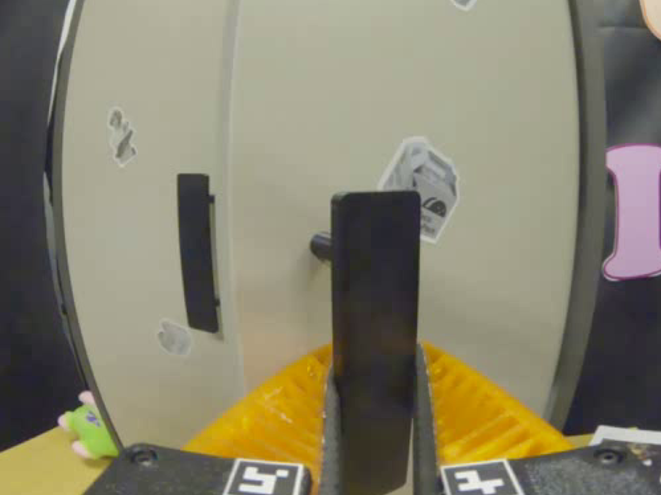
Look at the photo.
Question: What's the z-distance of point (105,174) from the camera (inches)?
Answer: 7.8in

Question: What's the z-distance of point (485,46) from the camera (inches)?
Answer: 5.3in

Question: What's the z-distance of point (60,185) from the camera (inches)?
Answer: 8.3in

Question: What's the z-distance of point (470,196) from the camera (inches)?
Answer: 5.8in

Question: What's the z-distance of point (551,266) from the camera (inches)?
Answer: 5.9in

